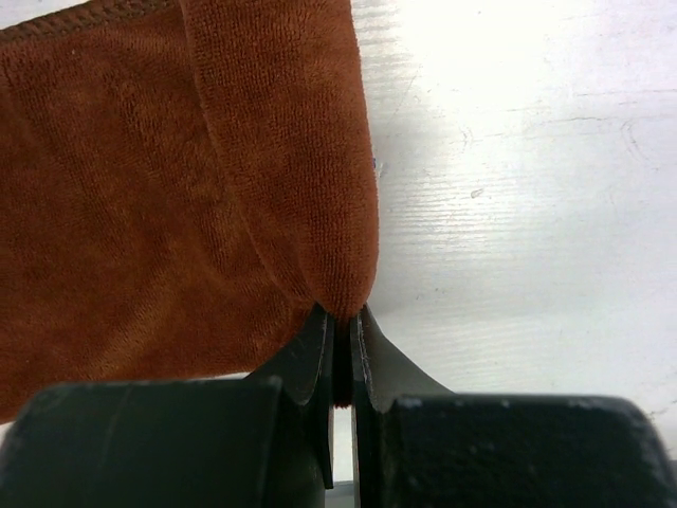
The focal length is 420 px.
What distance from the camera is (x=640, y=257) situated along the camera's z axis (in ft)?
0.578

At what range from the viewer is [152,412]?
33 millimetres

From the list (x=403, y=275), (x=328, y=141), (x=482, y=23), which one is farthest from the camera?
(x=403, y=275)

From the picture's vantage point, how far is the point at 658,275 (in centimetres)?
17.9

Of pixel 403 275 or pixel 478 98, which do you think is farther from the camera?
pixel 403 275

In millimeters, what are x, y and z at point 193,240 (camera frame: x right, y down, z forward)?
(-58, -7, 155)

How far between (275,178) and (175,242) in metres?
0.053

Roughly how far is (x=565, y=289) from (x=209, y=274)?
0.150m

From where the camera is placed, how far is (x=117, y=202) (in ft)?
0.508

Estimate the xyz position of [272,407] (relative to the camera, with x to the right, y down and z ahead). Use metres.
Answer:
(-0.007, 0.013, 0.036)

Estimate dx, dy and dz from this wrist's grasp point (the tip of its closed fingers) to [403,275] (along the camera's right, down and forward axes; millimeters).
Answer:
(26, -11, 30)

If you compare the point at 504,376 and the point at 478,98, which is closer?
the point at 478,98

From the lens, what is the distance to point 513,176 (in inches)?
6.50

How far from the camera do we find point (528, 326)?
18.7 centimetres

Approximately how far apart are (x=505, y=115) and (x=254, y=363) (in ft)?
0.447

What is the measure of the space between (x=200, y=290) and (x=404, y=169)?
9.2 centimetres

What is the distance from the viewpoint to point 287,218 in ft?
0.437

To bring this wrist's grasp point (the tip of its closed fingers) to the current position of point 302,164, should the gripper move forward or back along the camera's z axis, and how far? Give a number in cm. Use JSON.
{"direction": "back", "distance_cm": 2.2}

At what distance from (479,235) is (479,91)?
5.6 cm

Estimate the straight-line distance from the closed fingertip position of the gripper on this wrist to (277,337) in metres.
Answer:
0.029

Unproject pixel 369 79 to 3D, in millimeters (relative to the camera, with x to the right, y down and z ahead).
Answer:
(8, -67, 154)

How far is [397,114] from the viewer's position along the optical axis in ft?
0.517

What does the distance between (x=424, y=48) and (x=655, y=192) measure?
11.0 centimetres

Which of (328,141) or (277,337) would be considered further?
(277,337)

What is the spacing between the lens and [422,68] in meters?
0.152

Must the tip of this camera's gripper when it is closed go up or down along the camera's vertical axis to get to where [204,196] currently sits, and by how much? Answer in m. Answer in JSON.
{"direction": "up", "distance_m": 0.041}

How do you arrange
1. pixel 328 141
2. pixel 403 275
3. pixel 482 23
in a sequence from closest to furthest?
pixel 328 141, pixel 482 23, pixel 403 275
